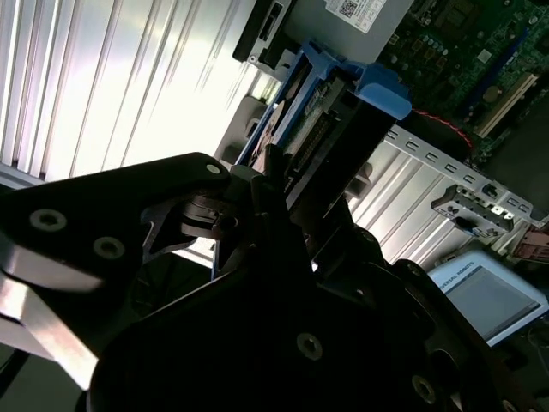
1. Please compare the surface at (467, 333) and the surface at (515, 320) and say which is nearer to the camera.
The surface at (467, 333).
2. The surface at (223, 52) to the surface at (188, 150), how far? [meters] No need to be exact.
0.14 meters.
3. What depth does the camera see the surface at (539, 125) at? [meters] No need to be exact.
0.41 meters.
4. How far back is the surface at (223, 52) relative to the surface at (50, 275), as seen by the camera? [meters] No need to be exact.
0.35 meters.
